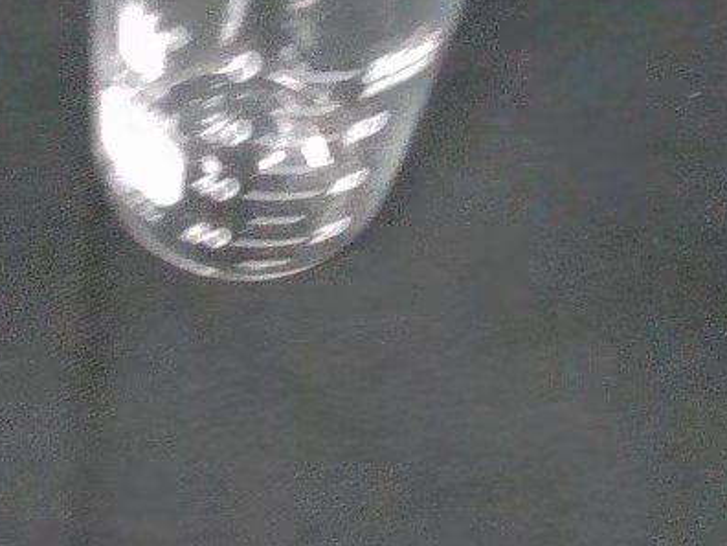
1. For my depth test, please say which of pixel (96, 425) and pixel (329, 15) is the farther object.
Pixel (96, 425).
2. Which of pixel (35, 324) or pixel (548, 146) is the shorter distance from the camera?
Pixel (35, 324).
3. distance from camera to pixel (481, 530)?
17.3 centimetres.
4. How far away from the viewer does pixel (533, 361) sit?
19.1 centimetres.
5. Please tell me the depth of pixel (555, 447) as seen from the camera.
18.4 centimetres.
6. In the actual world, pixel (481, 530) is how far from pixel (35, 324)?
7.7 centimetres.
